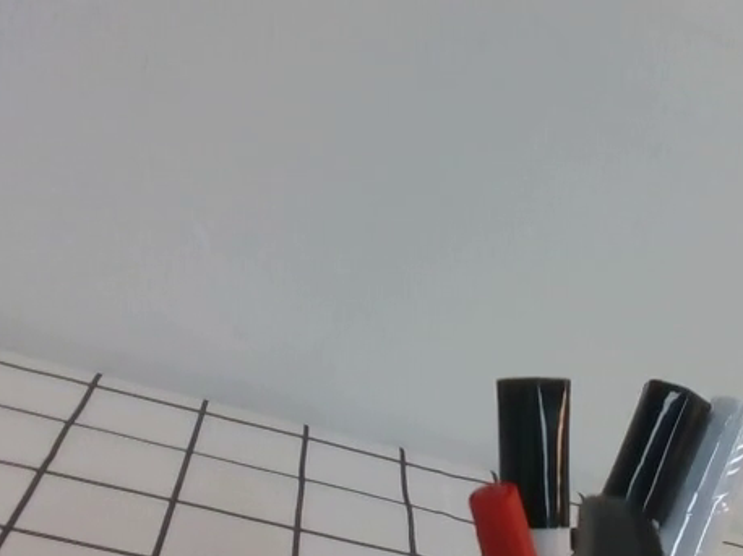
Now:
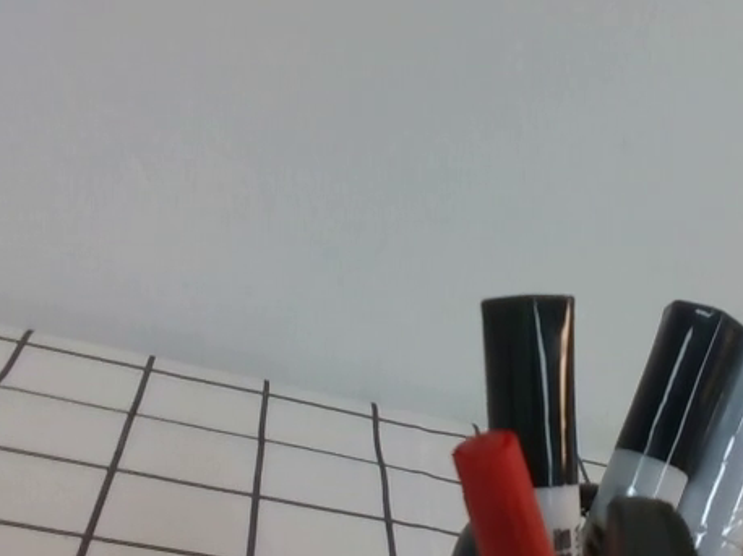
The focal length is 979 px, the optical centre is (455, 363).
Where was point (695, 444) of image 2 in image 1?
[665, 498]
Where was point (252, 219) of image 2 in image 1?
[301, 282]
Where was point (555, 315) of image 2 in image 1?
[554, 395]
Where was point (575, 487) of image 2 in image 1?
[566, 529]
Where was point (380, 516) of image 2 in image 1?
[406, 551]
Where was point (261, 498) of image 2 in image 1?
[302, 531]
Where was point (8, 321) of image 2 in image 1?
[81, 366]
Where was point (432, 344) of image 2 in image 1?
[457, 397]
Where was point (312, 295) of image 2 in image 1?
[351, 350]
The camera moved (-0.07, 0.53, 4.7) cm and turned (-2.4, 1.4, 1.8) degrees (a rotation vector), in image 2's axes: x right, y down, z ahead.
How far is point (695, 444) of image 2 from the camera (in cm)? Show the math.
In image 1: (665, 498)
Lens distortion: small
Without the rotation = (665, 498) rotated by (2.4, -1.4, -1.8) degrees = (643, 450)
Disparity in x = 643 - 695 = -52 px
Pixels from centre = 643 - 455 = 188 px
Depth = (focal length × move right - pixels from centre × move ahead) / disparity = (979 × (-0.07) - 188 × 4.7) / (-52) = (-68.53 - 883.6) / (-52) = -952.13 / (-52) = 18.3 cm
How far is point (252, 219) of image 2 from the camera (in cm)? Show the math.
In image 1: (301, 282)
Lens distortion: small
Without the rotation = (301, 282) rotated by (2.4, -1.4, -1.8) degrees = (273, 245)
Disparity in y = 245 - 219 = 26 px
Pixels from centre = 245 - 363 = -118 px
Depth = (focal length × move down - pixels from centre × move ahead) / disparity = (979 × 0.53 - (-118) × 4.7) / 26 = (518.87 - (-554.6)) / 26 = 1073.47 / 26 = 41.3 cm
